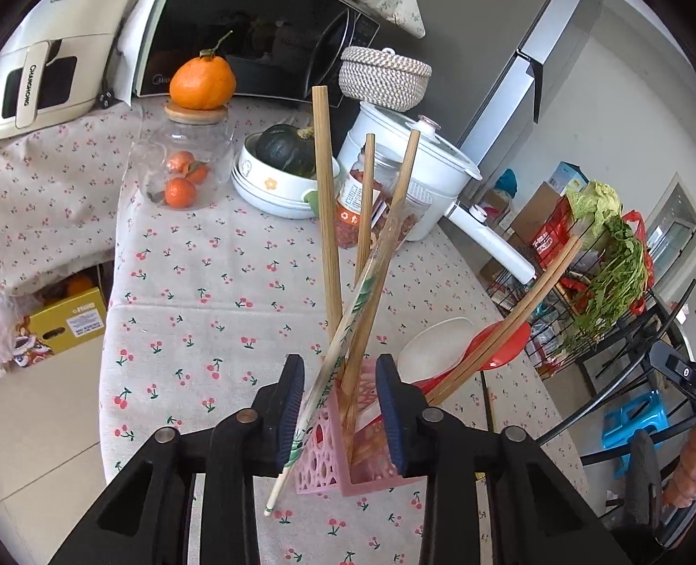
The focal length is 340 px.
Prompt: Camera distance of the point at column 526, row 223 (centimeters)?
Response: 111.4 cm

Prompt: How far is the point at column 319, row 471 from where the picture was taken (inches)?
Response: 5.5 in

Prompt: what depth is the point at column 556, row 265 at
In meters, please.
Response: 0.121 m

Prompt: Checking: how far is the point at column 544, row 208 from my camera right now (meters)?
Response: 1.014 m

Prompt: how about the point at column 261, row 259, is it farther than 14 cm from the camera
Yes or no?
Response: Yes

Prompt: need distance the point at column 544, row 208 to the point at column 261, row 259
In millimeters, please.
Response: 1261 mm

